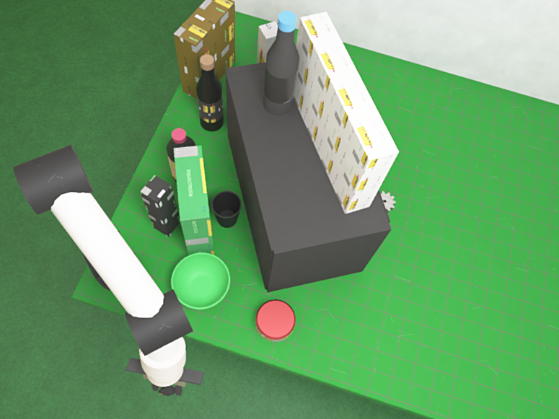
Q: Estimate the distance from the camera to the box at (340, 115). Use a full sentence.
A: Seen from the camera, the box at (340, 115) lies at a depth of 83.7 cm.
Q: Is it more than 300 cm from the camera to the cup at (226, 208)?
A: No.
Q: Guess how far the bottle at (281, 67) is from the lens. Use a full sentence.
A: The bottle at (281, 67) has a depth from the camera of 91.0 cm.
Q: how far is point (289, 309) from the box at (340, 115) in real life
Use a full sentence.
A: The box at (340, 115) and point (289, 309) sit about 44.8 cm from each other.
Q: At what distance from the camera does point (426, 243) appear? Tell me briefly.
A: In camera coordinates, point (426, 243) has a depth of 121.2 cm.
